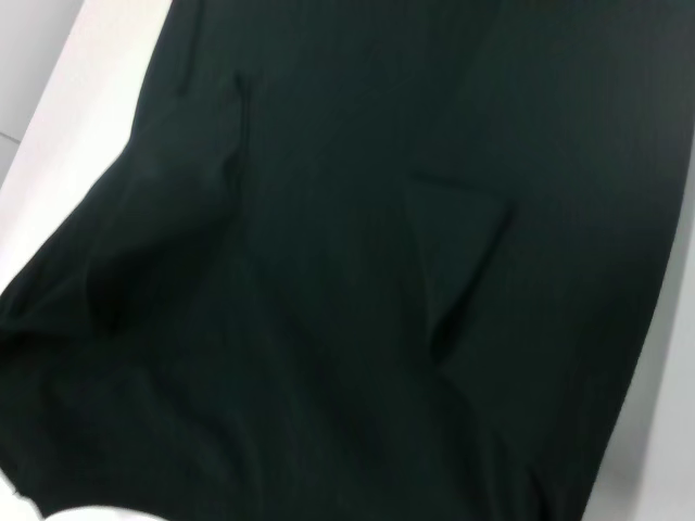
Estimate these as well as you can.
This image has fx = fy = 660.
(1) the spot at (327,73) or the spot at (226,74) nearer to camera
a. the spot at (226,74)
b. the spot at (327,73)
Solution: b
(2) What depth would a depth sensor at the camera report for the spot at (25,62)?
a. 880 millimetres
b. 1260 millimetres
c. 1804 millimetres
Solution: a
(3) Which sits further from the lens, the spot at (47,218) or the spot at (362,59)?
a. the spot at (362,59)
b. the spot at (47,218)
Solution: b
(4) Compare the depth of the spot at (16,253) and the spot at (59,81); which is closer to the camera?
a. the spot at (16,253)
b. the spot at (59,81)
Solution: a
